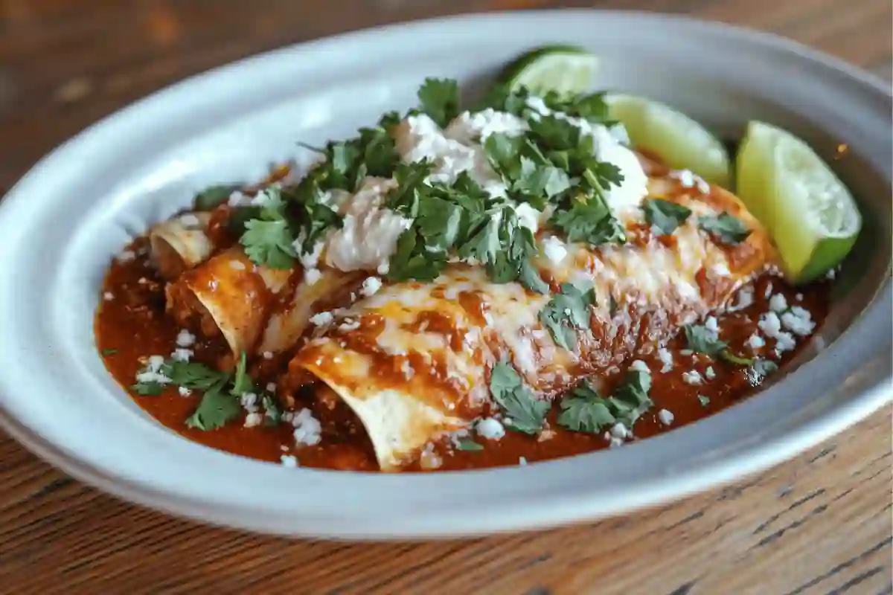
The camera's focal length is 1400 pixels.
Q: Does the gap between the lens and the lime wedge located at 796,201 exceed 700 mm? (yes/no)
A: No.
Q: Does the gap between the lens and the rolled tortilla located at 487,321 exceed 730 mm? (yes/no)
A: No.
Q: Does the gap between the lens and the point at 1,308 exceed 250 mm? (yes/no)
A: Yes.
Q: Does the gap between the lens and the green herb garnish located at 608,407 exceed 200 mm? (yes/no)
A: Yes.
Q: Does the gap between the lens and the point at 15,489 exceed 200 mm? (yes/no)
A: Yes.
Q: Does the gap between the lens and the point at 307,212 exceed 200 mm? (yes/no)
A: Yes.
